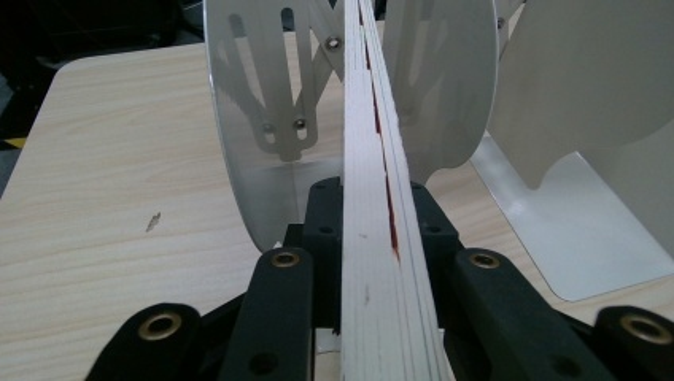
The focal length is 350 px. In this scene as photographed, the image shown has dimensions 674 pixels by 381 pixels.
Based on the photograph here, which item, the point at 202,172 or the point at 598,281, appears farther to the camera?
the point at 202,172

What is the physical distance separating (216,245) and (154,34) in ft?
4.84

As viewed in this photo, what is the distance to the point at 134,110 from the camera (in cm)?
30.1

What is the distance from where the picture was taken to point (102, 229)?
23.1cm

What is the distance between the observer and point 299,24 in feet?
0.59

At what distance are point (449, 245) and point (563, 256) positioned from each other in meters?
0.18

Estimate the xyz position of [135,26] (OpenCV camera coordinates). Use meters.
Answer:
(-0.774, -0.637, 1.325)

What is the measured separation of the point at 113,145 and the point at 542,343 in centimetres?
31.4

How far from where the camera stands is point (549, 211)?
236mm

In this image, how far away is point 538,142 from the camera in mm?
208

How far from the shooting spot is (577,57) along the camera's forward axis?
170mm

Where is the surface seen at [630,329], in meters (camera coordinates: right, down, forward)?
(0.049, 0.023, 0.056)

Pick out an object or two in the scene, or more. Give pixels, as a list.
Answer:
- thin white booklet (380, 199)

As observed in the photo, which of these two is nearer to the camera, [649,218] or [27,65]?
[649,218]

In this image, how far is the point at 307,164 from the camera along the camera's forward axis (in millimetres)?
262

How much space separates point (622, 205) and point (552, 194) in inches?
1.79

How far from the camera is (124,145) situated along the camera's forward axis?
276 mm

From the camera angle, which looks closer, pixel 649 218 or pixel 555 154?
pixel 555 154
